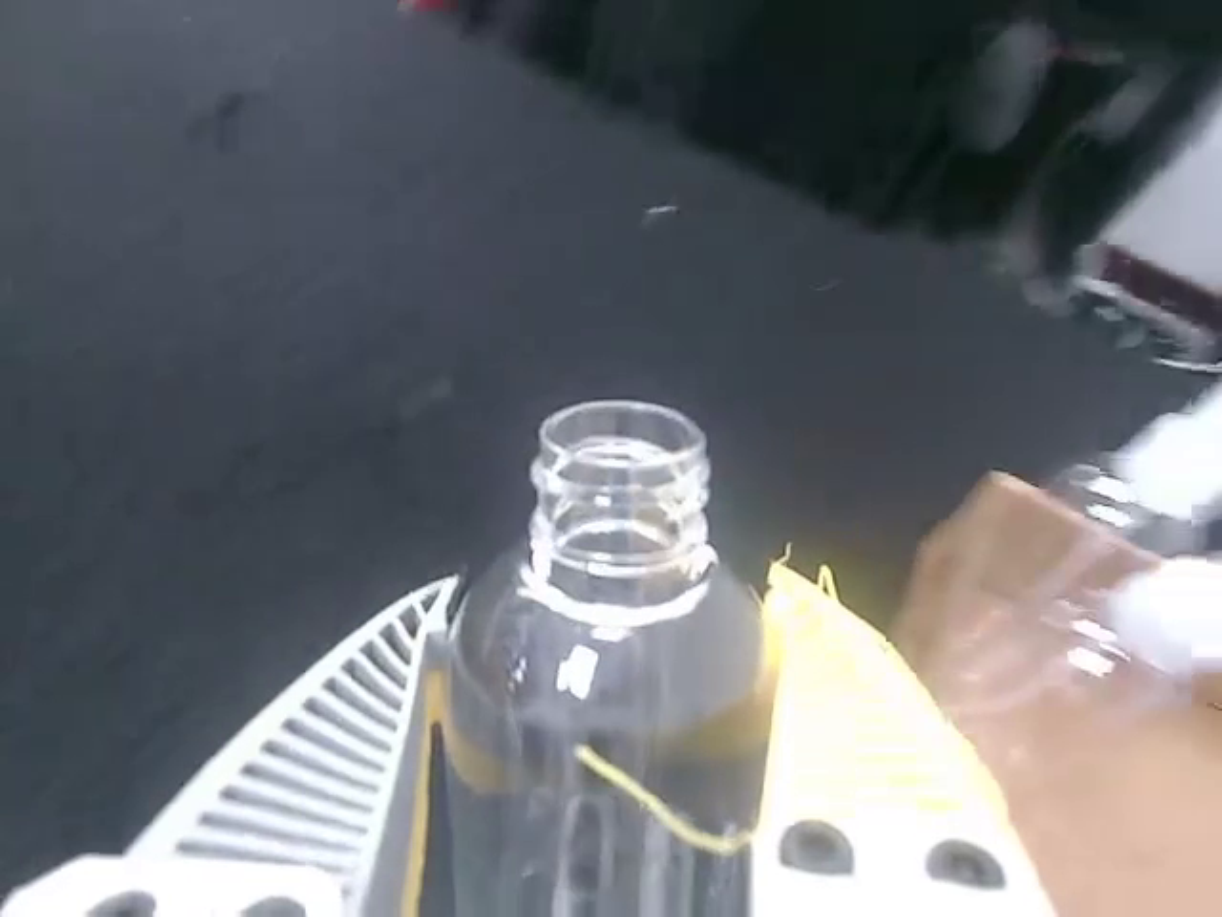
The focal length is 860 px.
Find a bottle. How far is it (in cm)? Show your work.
Position in the image: (608, 679)
Edges: (451, 659), (770, 659)
Size in the image = 770 − 451 = 319 px
Actual size ≈ 4.1 cm
Distance = focal length × actual size ÷ size in the image = 860 × 4.1 ÷ 319 = 11.1 cm
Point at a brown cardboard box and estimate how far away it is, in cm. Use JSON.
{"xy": [1104, 765], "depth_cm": 29.8}
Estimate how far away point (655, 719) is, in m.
0.101
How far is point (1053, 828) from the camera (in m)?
0.282
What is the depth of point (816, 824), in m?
0.079
